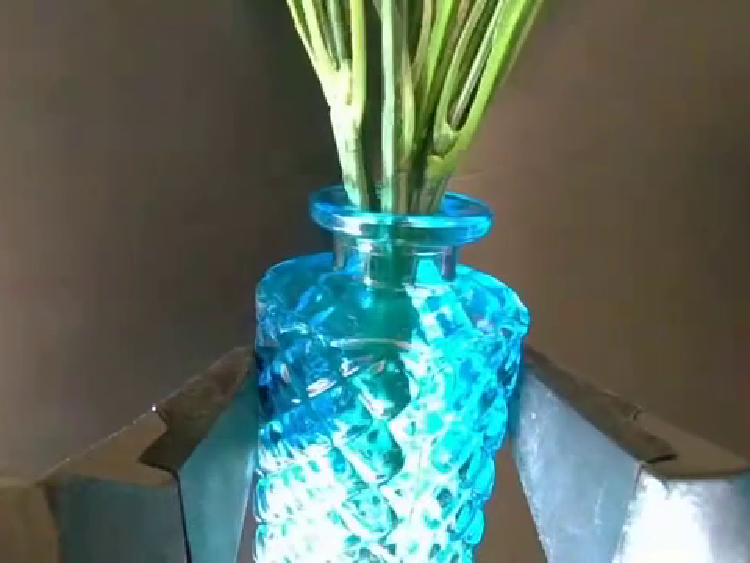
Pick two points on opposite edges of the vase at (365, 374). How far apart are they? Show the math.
Physical span ≈ 4.7 cm
Edges: (258, 374), (517, 376)
Apparent span = √((517 − 258)² + (376 − 374)²) = 259 px
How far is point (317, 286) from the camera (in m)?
0.092
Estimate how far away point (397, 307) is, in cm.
8.6
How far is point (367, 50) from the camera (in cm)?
8.5
